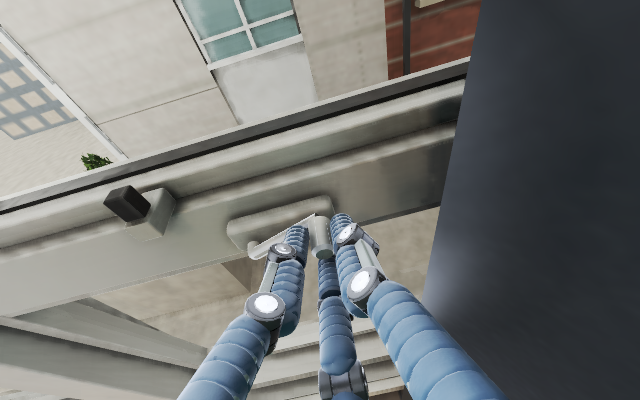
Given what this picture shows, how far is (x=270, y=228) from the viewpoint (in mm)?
208

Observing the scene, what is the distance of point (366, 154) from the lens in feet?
0.654

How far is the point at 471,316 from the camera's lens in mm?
134

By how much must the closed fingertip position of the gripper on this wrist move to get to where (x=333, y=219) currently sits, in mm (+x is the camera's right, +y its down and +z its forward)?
(7, -19, 0)

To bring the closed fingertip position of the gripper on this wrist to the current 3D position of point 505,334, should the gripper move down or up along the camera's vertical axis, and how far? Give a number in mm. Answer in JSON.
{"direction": "down", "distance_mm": 31}

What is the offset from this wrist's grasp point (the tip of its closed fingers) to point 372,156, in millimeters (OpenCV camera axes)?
(38, -65, 32)

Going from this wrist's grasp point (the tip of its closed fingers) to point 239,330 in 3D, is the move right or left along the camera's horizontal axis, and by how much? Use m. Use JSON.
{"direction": "left", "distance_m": 0.028}

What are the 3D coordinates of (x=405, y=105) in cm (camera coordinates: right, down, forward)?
(6.4, -7.1, 19.3)

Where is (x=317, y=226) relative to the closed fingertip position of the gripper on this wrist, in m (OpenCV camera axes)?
(-0.004, -0.014, 0.005)

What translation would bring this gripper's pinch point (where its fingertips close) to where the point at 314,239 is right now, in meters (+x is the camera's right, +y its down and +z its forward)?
(-0.006, -0.006, 0.000)

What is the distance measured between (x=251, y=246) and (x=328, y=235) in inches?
2.86

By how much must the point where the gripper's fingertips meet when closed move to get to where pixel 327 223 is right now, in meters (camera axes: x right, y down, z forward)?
(0.003, -0.016, 0.009)

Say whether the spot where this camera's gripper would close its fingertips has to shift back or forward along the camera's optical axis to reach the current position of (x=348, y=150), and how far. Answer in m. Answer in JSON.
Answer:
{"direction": "forward", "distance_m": 0.044}

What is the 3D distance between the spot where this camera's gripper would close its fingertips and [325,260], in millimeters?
10

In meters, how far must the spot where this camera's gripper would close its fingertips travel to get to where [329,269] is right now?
0.013

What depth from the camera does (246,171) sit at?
20.8 cm

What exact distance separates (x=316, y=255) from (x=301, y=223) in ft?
0.101

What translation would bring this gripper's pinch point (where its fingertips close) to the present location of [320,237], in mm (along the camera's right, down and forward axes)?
(-2, -8, -1)

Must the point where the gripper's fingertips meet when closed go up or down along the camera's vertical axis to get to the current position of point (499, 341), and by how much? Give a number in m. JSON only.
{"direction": "down", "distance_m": 0.039}
